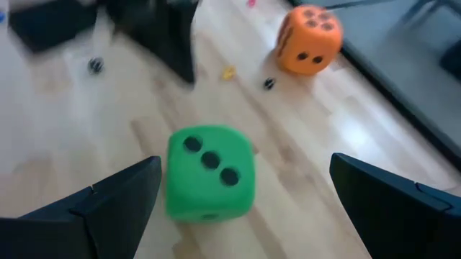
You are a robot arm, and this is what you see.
Q: If a pointer moved straight across the picture from left to right, would it pass the bright green die at [210, 171] before the orange die at [310, 39]?
A) no
B) yes
A: B
Q: Which way, left or right, would I slide the gripper in a photo edit to move it away from the orange die at [310, 39]?
A) left
B) right
A: A
Q: If you convert top-origin pixel y to y-up coordinates using y' = height - y, which has the larger y', the bright green die at [210, 171] or the orange die at [310, 39]?
A) the bright green die
B) the orange die
A: B
Q: Pulled directly away from the camera, would the orange die at [310, 39] lead the way ahead of the bright green die at [210, 171]?
A) yes
B) no
A: A
